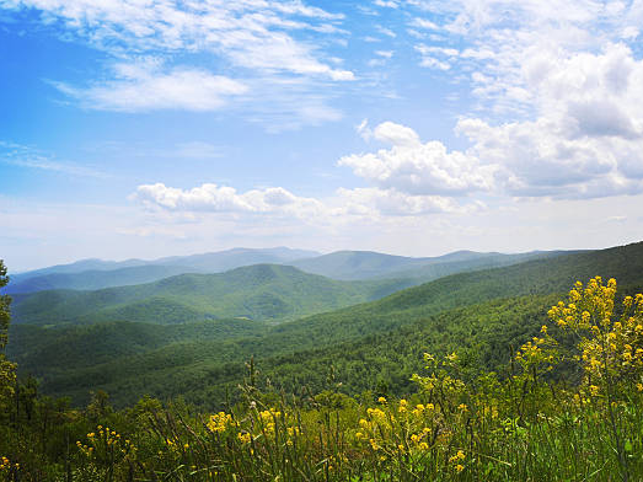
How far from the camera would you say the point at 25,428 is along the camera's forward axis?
8682 millimetres

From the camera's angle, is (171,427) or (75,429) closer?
(171,427)

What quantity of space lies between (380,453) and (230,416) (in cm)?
156

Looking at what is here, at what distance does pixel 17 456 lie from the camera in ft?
17.9

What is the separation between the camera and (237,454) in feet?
10.1

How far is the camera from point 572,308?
7570 mm

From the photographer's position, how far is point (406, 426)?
3522mm

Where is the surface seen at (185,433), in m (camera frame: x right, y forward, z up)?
(-1.21, 3.37, -1.70)

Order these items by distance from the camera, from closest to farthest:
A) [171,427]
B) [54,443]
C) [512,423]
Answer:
[171,427] → [512,423] → [54,443]

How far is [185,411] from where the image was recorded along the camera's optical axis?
15.0ft

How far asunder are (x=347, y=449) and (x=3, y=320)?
27.0 meters

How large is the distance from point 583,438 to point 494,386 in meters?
3.93

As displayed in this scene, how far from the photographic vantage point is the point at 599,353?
5.73 metres

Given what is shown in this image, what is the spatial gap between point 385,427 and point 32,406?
2902 centimetres

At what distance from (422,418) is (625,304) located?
5.15m

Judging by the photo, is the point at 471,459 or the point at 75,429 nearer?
the point at 471,459

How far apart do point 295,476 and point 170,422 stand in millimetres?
995

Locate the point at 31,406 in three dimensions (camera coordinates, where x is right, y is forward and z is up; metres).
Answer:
(-18.53, 23.82, -10.53)

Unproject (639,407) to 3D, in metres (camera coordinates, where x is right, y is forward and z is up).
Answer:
(3.23, 4.09, -1.70)

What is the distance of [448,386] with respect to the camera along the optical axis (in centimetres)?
499

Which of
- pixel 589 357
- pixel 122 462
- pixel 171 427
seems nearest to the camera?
pixel 171 427

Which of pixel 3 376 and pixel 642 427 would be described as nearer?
pixel 642 427

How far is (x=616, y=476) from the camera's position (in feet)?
10.1
